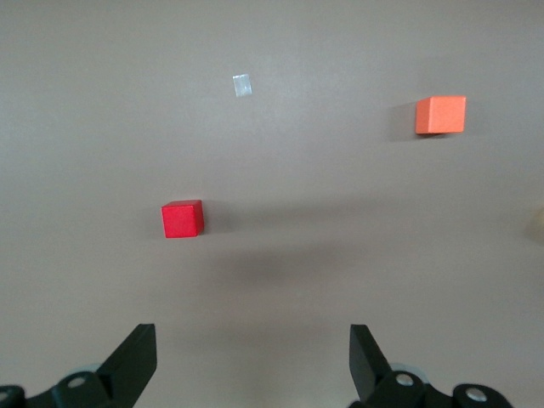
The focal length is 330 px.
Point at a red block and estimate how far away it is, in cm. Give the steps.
Location: (182, 216)
Edge pixels: (181, 200), (184, 237)
Size in pixels = sqrt((184 - 181)**2 + (237 - 200)**2) = 37 px
Physical size ~ 5.4 cm
Distance from the camera = focal length * physical size / size in pixels = 330 * 5.4 / 37 = 48.2 cm
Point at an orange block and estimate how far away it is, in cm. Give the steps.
Location: (439, 114)
Edge pixels: (441, 96), (441, 133)
Size in pixels = 133 - 96 = 37 px
Physical size ~ 4.9 cm
Distance from the camera = focal length * physical size / size in pixels = 330 * 4.9 / 37 = 43.7 cm
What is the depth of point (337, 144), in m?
0.51
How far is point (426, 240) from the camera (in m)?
0.54
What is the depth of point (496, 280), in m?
0.55
